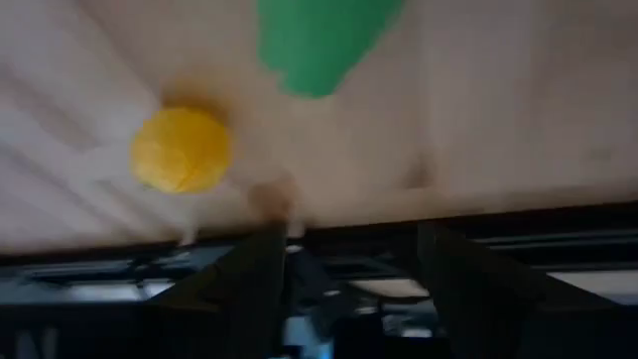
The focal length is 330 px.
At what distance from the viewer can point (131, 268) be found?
0.356 metres

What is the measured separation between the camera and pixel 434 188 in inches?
8.77

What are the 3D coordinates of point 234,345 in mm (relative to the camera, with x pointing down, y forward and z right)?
(32, 62, -16)

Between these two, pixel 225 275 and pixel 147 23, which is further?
pixel 147 23

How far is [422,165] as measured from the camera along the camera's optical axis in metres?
0.205

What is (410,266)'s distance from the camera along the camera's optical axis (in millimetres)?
245

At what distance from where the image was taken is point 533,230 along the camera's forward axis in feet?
0.755

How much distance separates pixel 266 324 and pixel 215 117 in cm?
13.4

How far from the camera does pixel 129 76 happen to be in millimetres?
169

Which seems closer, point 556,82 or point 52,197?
point 556,82

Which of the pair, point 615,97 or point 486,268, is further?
point 615,97

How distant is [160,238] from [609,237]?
37.4 cm

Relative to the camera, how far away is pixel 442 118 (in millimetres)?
174

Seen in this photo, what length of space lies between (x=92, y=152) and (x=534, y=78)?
26.8cm

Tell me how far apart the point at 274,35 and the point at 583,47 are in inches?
5.20

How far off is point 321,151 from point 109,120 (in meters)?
0.129

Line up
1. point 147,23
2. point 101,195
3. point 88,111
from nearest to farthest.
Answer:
1. point 147,23
2. point 88,111
3. point 101,195

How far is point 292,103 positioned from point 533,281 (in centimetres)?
13.8

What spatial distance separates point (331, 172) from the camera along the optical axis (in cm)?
21.8

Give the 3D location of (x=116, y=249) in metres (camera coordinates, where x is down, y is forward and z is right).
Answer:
(0.076, 0.353, -0.219)

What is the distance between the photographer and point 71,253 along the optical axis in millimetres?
375

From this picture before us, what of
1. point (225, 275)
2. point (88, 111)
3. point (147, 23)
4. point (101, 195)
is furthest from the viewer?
point (101, 195)

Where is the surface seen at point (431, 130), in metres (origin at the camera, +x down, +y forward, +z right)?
(-0.027, 0.181, 0.063)
